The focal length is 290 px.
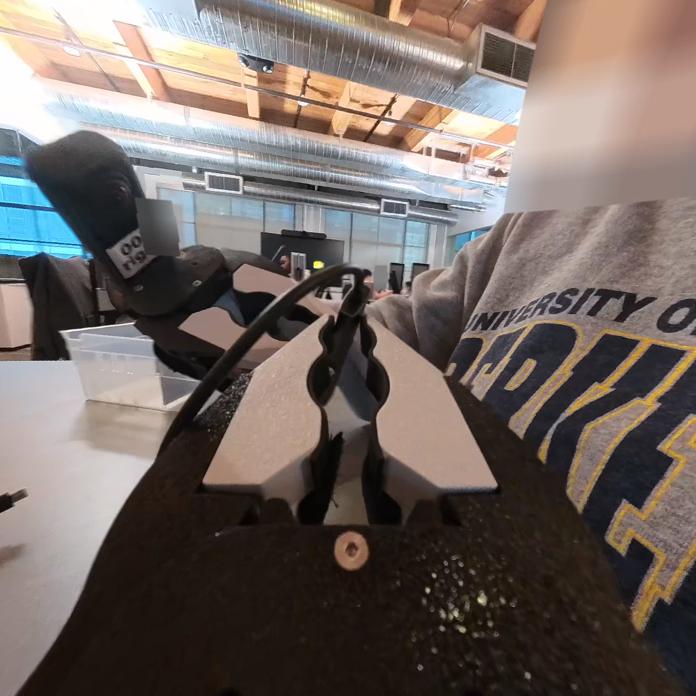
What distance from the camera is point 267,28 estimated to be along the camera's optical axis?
2.003m

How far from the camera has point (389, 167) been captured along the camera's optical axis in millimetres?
4648

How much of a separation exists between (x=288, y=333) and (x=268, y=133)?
4.934 m

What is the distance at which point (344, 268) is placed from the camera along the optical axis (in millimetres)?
119

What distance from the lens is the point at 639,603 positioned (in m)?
0.119

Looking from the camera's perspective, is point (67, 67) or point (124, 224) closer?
point (124, 224)

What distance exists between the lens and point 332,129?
189.91 inches

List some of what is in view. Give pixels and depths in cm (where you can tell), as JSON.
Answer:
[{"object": "tabletop", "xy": [56, 433], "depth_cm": 33.7}, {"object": "clear bin", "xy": [113, 361]}]

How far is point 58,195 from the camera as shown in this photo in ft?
0.468

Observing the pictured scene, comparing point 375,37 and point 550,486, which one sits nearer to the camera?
point 550,486

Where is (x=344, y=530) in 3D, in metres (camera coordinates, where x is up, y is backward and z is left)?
(-0.033, -0.052, 0.001)

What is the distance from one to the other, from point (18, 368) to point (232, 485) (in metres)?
0.769

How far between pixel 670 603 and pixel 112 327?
2.067ft

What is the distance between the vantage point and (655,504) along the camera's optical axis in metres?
0.122

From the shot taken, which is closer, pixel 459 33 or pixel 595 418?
pixel 595 418

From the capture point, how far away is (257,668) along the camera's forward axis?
38mm

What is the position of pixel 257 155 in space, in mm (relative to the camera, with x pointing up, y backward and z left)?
(3003, -4551, 1410)

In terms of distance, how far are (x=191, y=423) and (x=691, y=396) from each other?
0.202 metres
